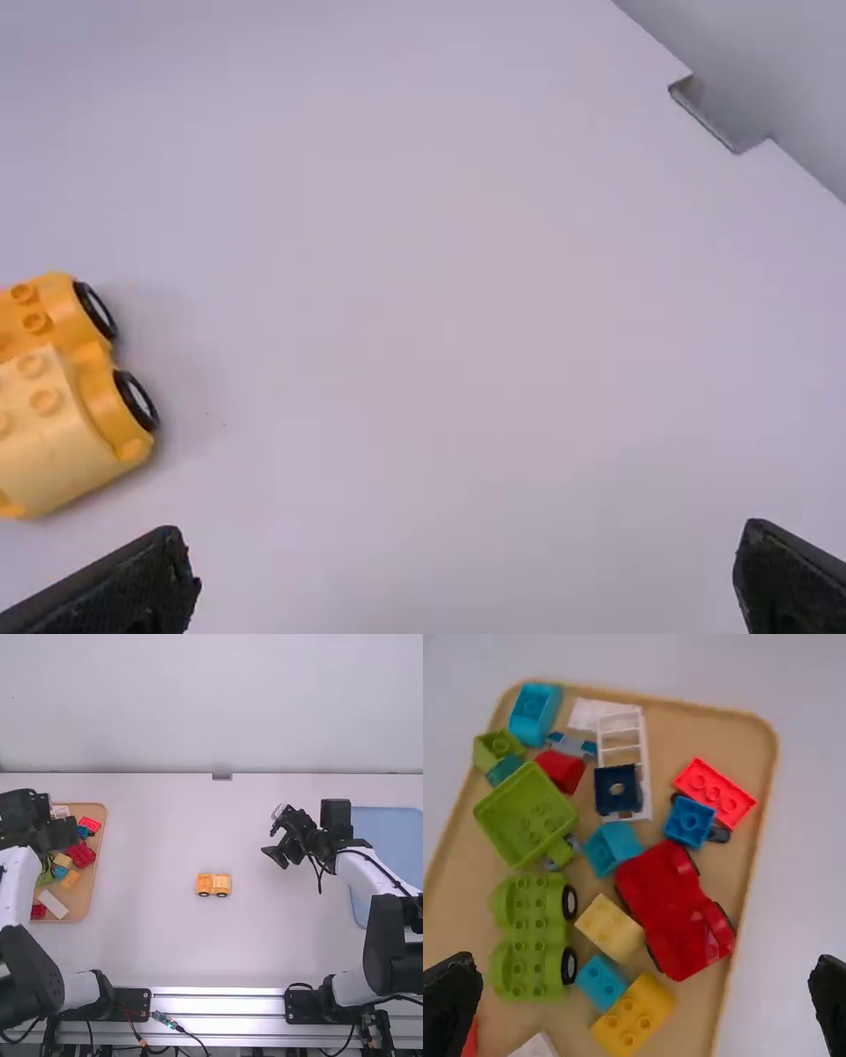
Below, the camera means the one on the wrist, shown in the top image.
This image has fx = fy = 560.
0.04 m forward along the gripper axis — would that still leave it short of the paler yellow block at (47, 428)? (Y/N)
Y.

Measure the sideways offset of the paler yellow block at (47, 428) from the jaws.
Left: 0.143 m.

